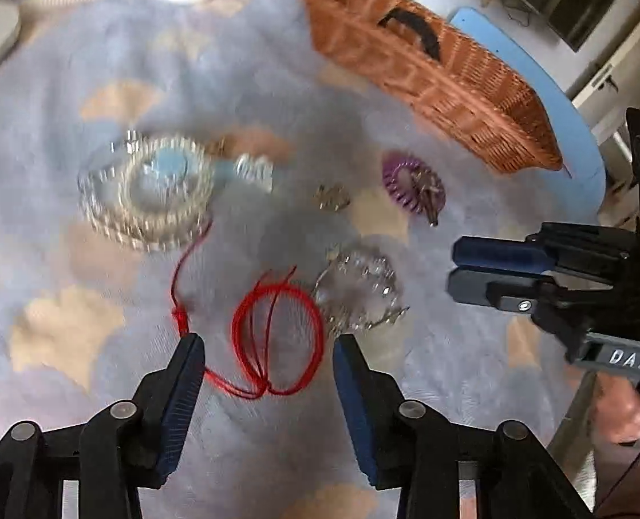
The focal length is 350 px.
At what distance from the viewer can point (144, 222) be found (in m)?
0.160

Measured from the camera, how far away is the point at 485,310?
232 mm

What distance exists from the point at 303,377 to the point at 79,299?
11.0 centimetres

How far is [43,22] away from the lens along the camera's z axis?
7.20 inches

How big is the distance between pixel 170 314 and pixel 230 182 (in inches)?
3.30

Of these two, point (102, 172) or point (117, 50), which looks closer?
point (102, 172)

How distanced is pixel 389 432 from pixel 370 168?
20.0 centimetres

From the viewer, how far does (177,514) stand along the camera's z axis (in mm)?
110

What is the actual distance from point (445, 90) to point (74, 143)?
27.9 cm

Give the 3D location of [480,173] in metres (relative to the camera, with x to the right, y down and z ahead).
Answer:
(0.157, -0.080, 0.310)

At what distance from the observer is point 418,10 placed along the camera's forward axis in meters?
0.341

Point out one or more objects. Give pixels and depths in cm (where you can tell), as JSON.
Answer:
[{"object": "brown wicker basket", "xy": [427, 70], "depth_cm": 24.6}, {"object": "thin red cord bracelet", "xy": [275, 345]}]

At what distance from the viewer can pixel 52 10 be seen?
0.630 ft

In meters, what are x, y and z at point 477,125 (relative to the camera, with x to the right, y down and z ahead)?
(0.147, -0.119, 0.284)

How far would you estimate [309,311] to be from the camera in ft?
0.579

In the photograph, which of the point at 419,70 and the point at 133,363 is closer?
the point at 133,363

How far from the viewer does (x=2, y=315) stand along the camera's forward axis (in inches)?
4.30

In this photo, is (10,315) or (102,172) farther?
(102,172)
